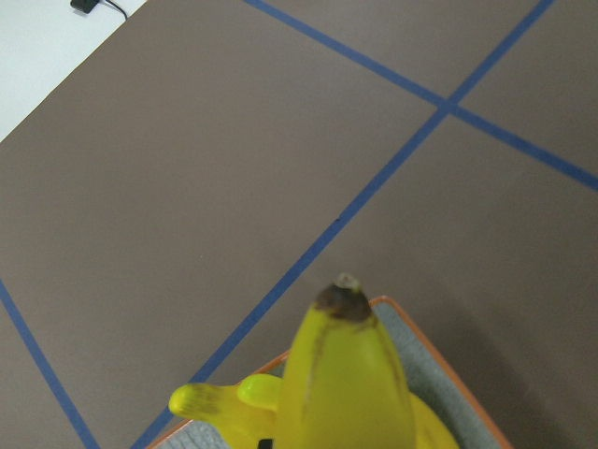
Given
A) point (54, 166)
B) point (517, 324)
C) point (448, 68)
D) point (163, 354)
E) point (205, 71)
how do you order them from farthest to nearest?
point (54, 166)
point (205, 71)
point (163, 354)
point (448, 68)
point (517, 324)

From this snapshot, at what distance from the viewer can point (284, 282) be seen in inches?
13.16

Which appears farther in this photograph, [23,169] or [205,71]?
[23,169]

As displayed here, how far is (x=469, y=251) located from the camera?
0.957 feet

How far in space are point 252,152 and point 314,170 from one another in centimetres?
6.2

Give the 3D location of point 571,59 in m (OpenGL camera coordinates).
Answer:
(0.191, 0.117, -0.302)

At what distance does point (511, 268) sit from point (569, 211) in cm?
5.1

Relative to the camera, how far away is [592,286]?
0.857 feet

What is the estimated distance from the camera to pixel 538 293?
271 millimetres

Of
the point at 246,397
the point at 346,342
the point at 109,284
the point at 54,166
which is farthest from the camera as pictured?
the point at 54,166

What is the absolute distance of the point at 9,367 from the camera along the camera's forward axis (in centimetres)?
41.6

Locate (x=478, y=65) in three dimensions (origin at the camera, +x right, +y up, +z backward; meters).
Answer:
(0.135, 0.120, -0.324)

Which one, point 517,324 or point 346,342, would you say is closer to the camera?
point 346,342

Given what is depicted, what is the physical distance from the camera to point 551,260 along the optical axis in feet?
0.90

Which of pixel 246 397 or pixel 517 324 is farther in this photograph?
pixel 517 324

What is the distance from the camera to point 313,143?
35.8 centimetres

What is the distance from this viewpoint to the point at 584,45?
301mm

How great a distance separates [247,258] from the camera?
13.86 inches

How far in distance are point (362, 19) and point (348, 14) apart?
0.01 meters

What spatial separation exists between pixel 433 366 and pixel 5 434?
0.40 m

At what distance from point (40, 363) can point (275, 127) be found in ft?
1.01

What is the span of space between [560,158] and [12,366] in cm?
49.9

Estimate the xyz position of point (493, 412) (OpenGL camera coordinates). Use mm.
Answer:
(118, -112, -262)
